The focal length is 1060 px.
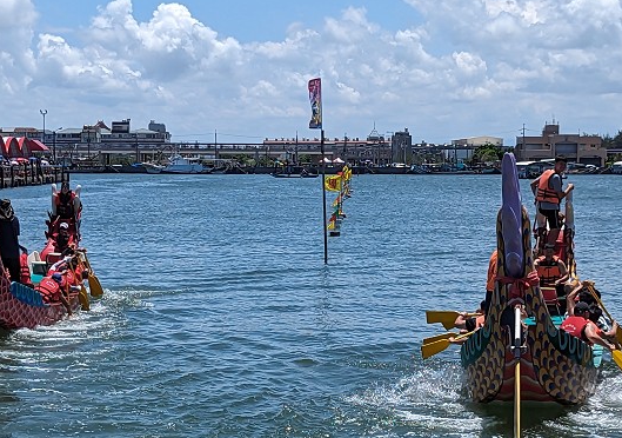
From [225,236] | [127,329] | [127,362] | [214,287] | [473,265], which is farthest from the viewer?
[225,236]

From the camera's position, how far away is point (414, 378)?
2025 cm

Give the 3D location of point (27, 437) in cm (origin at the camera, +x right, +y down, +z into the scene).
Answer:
(-429, 330, 1567)

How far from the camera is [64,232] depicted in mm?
27570

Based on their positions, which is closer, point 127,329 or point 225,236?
point 127,329

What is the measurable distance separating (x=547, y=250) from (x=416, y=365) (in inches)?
162

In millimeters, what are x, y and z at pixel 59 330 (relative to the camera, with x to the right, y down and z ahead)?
(-5815, 2567, 24062)

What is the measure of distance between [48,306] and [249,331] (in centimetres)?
480

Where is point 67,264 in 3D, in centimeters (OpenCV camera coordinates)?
(-622, 116, 2667)

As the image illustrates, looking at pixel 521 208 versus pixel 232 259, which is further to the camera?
pixel 232 259

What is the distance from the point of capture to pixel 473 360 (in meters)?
17.1

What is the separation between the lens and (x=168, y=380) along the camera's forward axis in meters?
19.8

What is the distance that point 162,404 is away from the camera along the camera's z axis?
1792 centimetres

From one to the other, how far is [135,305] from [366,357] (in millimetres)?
9244

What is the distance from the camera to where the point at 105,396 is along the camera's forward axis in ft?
59.9

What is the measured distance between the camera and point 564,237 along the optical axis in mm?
19489

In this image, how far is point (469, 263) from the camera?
4232cm

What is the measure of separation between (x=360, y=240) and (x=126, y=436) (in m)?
37.3

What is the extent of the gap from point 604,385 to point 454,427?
12.9 feet

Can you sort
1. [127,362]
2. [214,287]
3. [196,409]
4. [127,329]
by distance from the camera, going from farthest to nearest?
[214,287] > [127,329] > [127,362] > [196,409]

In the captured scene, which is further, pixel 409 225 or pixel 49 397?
pixel 409 225

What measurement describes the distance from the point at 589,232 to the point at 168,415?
46902 millimetres

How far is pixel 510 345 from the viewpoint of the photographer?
15.8 m
